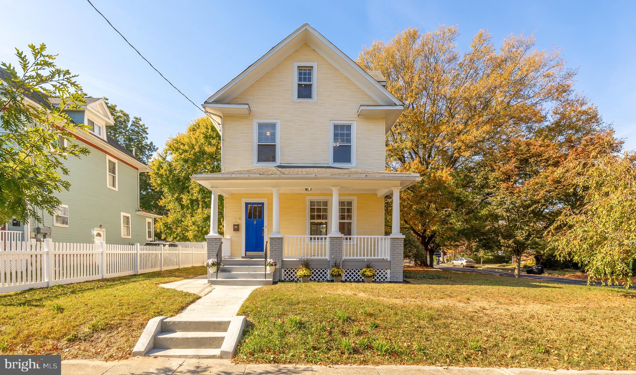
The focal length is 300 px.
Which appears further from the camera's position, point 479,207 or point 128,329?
point 479,207

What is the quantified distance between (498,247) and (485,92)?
9487 millimetres

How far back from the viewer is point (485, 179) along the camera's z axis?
54.5ft

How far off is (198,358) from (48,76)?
178 inches

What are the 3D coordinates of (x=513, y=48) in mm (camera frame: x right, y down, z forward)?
(12484, -8888, 19250)

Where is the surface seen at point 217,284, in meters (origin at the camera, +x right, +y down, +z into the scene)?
(-3.12, 3.00, 9.34)

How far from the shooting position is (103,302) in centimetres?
649

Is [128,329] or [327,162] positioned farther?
[327,162]

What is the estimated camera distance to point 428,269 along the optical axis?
668 inches

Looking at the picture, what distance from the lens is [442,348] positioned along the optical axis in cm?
489

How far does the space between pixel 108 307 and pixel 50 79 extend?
4.51m

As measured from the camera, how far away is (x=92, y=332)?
5133mm

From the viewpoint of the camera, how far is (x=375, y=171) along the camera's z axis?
1136 centimetres

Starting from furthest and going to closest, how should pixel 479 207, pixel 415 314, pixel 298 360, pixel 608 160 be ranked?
pixel 479 207 > pixel 608 160 > pixel 415 314 > pixel 298 360

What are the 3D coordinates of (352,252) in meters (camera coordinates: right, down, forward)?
(1.29, 2.44, 11.25)

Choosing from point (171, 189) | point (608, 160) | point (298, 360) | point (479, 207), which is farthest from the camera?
point (171, 189)

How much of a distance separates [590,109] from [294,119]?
18.3 m

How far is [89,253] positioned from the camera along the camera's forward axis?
9.46 metres

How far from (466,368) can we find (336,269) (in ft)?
18.6

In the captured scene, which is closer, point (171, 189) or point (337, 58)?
point (337, 58)

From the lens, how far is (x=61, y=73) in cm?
402

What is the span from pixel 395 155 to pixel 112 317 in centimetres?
1736

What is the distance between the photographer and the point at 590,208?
9602 millimetres
